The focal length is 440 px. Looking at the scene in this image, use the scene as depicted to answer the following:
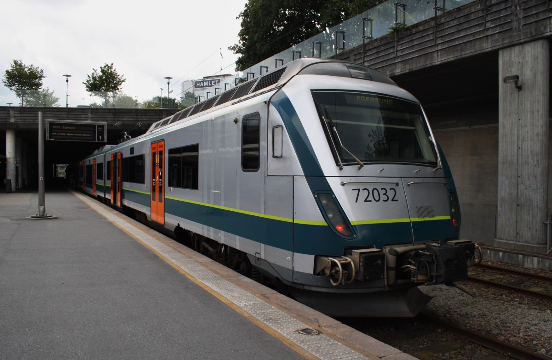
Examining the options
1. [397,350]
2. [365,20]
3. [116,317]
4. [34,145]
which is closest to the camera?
[397,350]

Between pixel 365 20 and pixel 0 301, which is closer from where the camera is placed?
pixel 0 301

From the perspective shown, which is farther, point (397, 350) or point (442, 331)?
point (442, 331)

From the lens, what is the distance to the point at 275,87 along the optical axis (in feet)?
18.8

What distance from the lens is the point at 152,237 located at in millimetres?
9508

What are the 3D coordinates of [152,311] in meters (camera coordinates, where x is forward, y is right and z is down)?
(4.58, -1.30, 1.38)

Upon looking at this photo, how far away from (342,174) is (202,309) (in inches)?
82.7

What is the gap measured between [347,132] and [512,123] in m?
7.39

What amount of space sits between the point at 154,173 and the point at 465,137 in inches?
484

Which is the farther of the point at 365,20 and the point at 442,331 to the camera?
the point at 365,20

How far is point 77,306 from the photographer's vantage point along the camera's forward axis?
4684 mm

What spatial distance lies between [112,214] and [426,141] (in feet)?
37.7

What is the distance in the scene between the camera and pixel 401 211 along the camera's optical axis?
5051mm

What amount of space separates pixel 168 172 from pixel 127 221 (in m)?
3.59

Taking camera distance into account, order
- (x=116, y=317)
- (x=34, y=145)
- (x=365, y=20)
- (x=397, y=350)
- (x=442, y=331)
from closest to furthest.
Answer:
(x=397, y=350) < (x=116, y=317) < (x=442, y=331) < (x=365, y=20) < (x=34, y=145)

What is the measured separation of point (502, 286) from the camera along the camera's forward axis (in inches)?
293

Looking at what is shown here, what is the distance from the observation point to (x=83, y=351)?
140 inches

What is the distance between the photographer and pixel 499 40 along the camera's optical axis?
35.2 ft

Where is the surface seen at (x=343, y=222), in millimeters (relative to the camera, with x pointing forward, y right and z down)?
(4691, 724, 462)

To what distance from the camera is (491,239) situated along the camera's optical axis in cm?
1502

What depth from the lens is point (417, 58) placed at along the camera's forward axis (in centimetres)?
1291

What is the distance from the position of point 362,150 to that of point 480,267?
5.68 m

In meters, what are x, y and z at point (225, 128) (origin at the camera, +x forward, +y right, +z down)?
(6.73, -0.78, -0.79)
